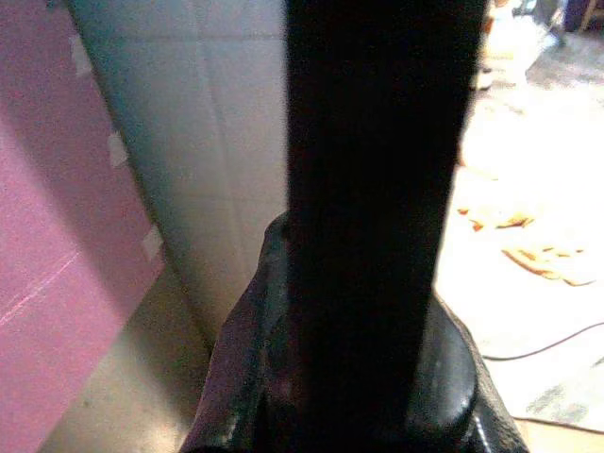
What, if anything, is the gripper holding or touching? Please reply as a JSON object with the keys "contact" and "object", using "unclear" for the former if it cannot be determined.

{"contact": "unclear", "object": "thick dark vertical object, possibly a handle"}

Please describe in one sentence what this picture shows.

A thick, dark, vertical object blocks the middle of the view, with a purple panel and a pale tiled surface on the left and a bright, overexposed area with scattered orange pieces and a thin dark cord on the right.

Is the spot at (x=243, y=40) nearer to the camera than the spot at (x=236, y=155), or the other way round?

That's the spot at (x=243, y=40).

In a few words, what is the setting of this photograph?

A cluttered indoor area with pale tiles.

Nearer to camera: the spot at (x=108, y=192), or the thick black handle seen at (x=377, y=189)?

Looks like the thick black handle seen at (x=377, y=189).

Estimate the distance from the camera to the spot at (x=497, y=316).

It's roughly 99.1 cm from the lens.

